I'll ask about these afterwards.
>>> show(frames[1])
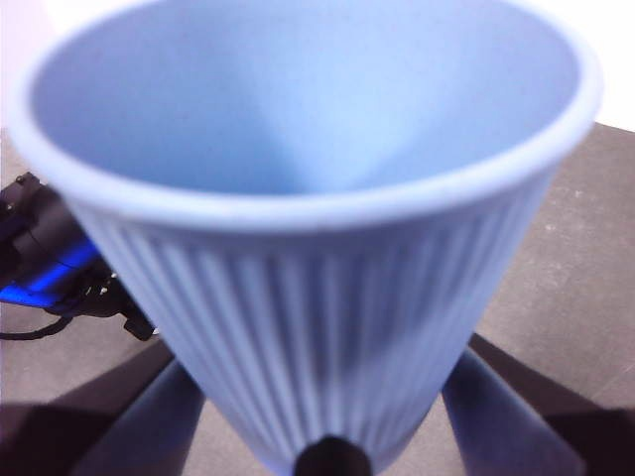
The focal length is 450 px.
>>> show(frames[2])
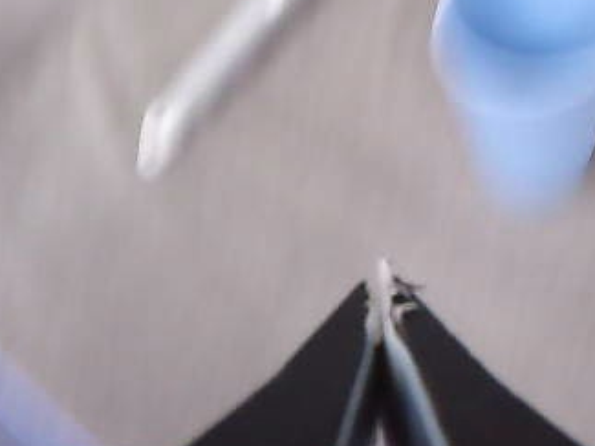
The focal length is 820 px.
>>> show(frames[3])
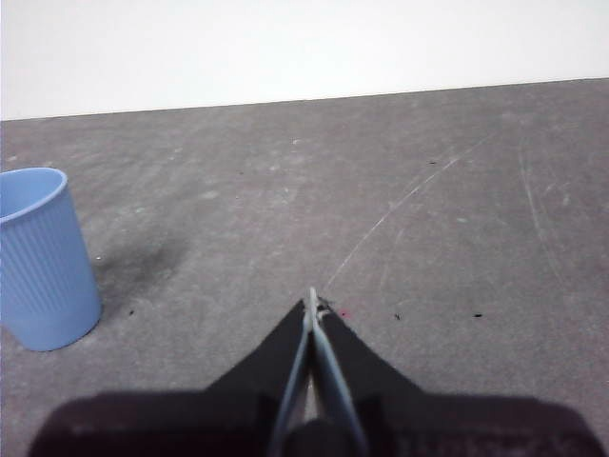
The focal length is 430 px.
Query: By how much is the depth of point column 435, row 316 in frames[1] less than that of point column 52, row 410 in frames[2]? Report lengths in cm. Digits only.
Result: 36.2
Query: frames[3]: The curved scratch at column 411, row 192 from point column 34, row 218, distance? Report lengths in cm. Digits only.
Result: 32.0
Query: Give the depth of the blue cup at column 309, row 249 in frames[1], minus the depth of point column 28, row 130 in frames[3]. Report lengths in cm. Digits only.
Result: -68.5
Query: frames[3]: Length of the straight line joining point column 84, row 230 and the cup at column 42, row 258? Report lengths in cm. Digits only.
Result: 18.8
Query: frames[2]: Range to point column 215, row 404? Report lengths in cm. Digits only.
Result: 40.4
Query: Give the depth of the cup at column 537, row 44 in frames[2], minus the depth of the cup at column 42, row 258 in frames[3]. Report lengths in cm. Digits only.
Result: 12.6
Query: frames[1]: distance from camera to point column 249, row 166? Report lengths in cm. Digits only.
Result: 11.5
